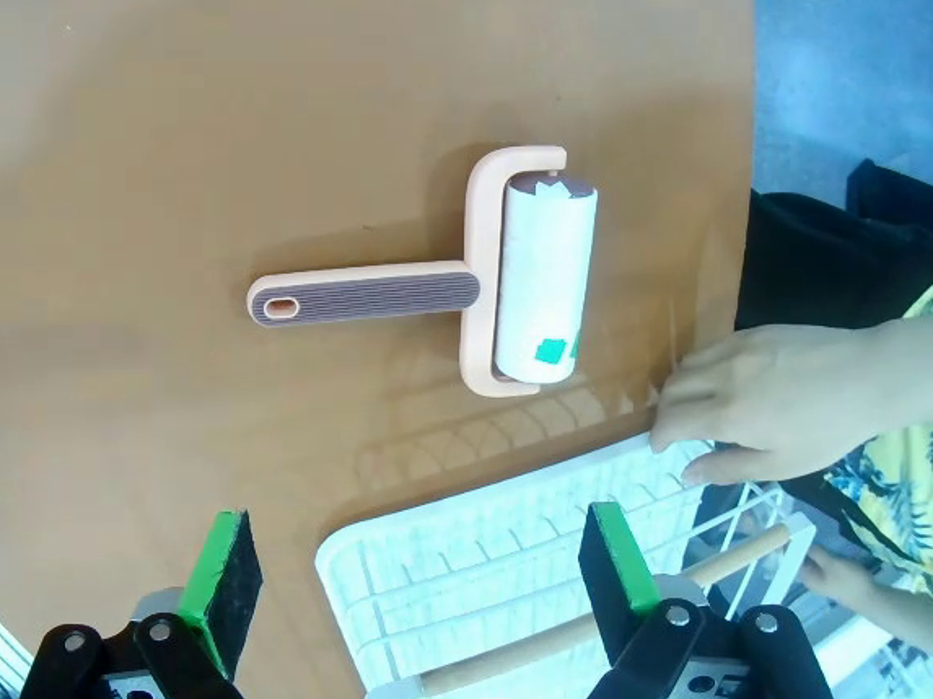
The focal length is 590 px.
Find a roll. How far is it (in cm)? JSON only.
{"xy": [551, 211], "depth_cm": 27.0}
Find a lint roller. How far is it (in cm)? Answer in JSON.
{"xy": [518, 279], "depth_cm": 29.3}
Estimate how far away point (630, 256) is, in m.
0.339
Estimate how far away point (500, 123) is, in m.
0.278
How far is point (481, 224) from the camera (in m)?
0.285
